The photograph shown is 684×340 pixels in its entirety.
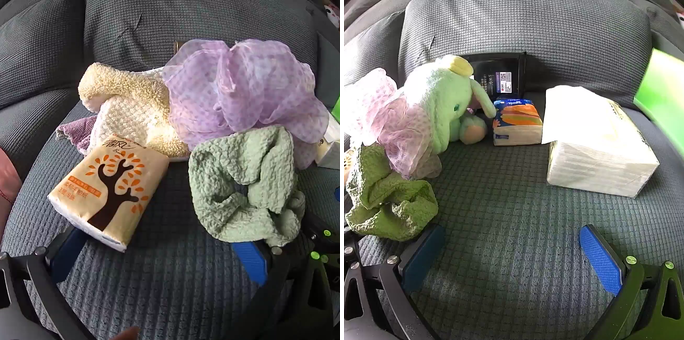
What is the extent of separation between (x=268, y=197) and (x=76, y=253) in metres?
0.11

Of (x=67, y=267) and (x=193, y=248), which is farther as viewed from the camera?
(x=193, y=248)

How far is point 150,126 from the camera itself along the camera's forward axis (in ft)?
0.52

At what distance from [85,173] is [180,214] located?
70mm

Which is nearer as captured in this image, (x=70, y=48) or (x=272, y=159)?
(x=272, y=159)

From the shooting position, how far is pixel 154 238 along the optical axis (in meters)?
0.10

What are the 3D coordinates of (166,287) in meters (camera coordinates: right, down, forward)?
(-0.001, 0.072, 0.079)

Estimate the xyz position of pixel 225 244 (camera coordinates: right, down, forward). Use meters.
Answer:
(0.039, 0.051, 0.098)

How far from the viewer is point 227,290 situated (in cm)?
7.7

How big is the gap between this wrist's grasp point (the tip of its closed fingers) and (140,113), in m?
0.10

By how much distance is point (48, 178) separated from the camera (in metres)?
0.13

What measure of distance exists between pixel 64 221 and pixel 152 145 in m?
0.10

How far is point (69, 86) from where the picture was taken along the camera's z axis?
0.29 m

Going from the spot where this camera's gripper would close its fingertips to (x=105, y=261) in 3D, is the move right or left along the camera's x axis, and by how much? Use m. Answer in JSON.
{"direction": "left", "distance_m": 0.032}

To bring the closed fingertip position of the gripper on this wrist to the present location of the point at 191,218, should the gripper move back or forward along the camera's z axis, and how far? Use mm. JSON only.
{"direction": "back", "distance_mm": 19}

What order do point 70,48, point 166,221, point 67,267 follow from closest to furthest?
point 67,267 → point 166,221 → point 70,48

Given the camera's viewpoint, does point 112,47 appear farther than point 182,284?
Yes

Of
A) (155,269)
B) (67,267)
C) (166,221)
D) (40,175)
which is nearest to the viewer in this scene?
(67,267)

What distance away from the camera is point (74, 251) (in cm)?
7.5

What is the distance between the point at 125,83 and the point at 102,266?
0.15 metres

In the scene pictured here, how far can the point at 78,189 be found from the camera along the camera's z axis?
0.264 feet

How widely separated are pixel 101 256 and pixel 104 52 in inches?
14.73

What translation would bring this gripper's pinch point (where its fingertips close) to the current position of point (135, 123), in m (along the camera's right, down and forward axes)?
(-0.025, -0.082, 0.024)

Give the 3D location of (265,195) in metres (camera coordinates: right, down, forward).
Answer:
(0.048, 0.013, 0.070)

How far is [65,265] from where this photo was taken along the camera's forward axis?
63mm

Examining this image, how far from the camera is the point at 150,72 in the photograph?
160 millimetres

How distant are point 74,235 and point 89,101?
0.463 ft
